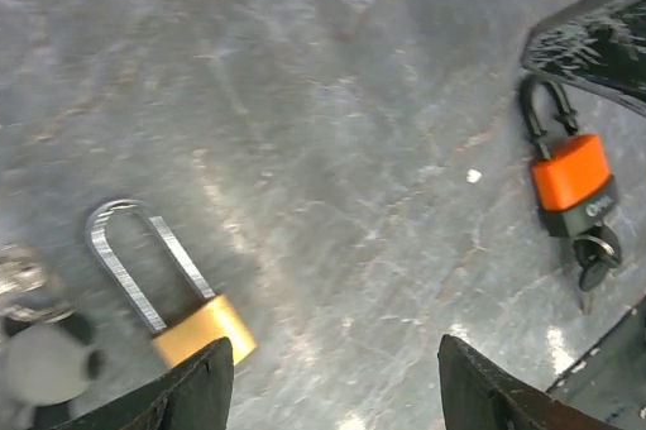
the brass padlock seen at [215, 321] fingertip range (centimeters) ... 5.7
the shackle seen at [97, 223] fingertip range (centimeters) ... 9.4
